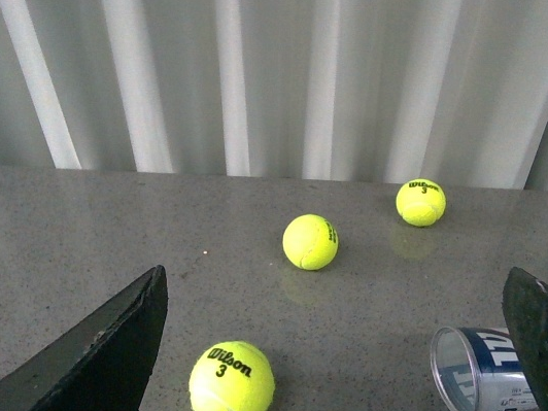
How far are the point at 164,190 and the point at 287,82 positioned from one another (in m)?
0.259

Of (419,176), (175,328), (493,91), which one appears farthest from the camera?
(419,176)

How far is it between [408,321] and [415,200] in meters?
0.191

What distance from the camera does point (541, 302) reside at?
0.274 ft

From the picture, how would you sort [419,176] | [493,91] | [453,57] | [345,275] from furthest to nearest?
[419,176]
[493,91]
[453,57]
[345,275]

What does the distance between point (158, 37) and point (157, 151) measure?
184mm

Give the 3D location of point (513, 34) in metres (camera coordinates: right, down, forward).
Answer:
(0.351, -0.251, 0.577)

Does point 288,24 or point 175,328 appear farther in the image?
point 288,24

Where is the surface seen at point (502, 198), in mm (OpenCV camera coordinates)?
(389, -12, 678)

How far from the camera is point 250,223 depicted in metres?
0.593

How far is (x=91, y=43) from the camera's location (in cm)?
62.6

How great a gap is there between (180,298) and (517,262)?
43.8cm

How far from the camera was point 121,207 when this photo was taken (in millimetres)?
618

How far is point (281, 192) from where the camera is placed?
67.0cm

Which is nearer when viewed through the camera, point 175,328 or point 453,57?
point 175,328

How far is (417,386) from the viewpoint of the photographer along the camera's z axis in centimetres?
37.7

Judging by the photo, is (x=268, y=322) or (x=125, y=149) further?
(x=125, y=149)

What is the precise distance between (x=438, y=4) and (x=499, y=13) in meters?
0.096

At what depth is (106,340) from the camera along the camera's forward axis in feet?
0.243

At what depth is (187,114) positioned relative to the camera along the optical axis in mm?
685

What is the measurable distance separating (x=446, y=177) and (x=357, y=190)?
6.80 inches

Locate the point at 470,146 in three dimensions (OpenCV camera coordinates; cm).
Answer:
(33.7, -10.1, 68.5)

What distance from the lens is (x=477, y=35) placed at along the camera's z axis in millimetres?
579
